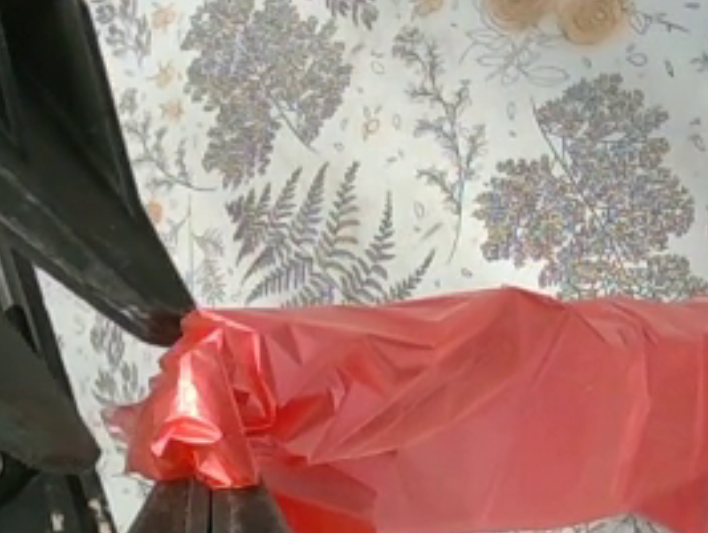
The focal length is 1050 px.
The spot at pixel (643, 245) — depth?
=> 16.5 inches
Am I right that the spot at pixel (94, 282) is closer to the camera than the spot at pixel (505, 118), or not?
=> yep
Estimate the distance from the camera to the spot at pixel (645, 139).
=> 17.1 inches
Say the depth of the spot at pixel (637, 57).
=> 17.7 inches
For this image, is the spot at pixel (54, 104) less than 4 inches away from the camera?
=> nope
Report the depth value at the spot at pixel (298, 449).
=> 6.2 inches
